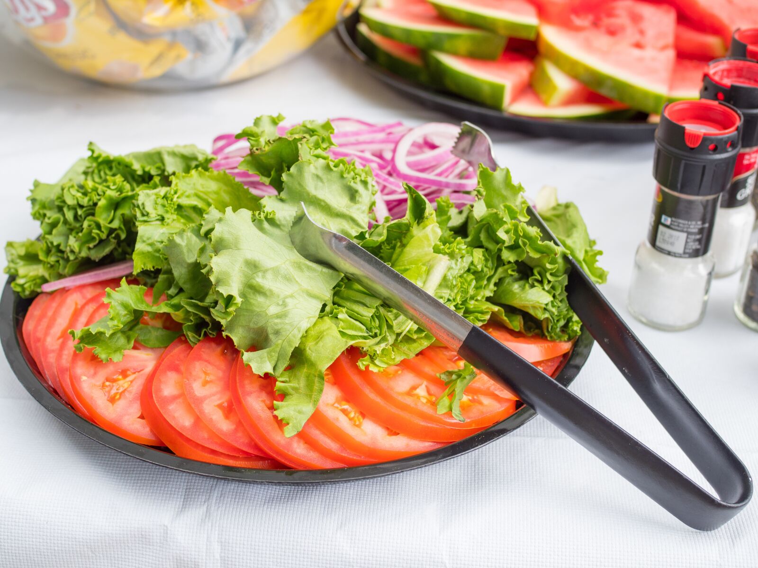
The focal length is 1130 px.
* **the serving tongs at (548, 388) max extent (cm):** 23.2
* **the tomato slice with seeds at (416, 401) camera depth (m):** 0.521
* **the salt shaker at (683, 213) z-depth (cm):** 58.3
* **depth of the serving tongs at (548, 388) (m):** 0.488
